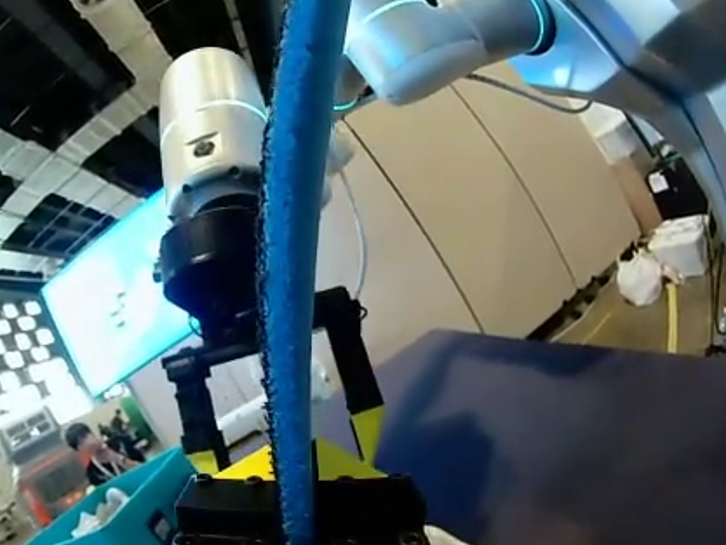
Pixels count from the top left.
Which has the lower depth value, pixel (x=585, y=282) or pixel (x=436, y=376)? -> Pixel (x=436, y=376).
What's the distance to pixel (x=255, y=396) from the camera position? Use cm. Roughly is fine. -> 237 cm.
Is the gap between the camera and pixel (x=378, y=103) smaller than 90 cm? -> No.
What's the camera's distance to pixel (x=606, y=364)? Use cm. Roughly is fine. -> 36 cm.
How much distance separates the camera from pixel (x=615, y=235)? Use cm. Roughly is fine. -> 235 cm.
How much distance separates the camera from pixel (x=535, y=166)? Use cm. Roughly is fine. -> 233 cm.
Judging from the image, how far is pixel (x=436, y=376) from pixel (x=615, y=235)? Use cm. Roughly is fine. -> 253 cm.
